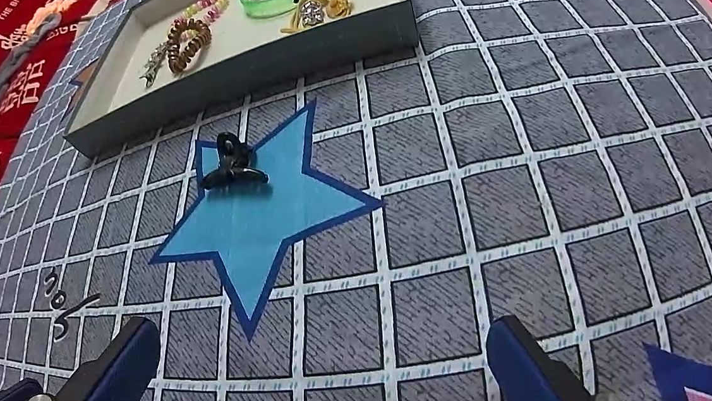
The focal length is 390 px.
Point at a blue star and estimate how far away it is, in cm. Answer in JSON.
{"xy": [242, 227], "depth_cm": 20.3}
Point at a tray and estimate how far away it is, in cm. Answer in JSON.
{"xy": [249, 53], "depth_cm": 22.2}
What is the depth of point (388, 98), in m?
0.210
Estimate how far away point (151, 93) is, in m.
0.243
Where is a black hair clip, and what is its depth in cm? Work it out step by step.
Position in the image: (235, 167)
Edges: (229, 132), (235, 183)
Size in the image = sqrt((235 - 229)^2 + (183 - 132)^2) = 51 px
Physical size: about 2.9 cm
Distance = focal length * physical size / size in the image = 390 * 2.9 / 51 = 22.2 cm
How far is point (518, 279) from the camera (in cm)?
14.2
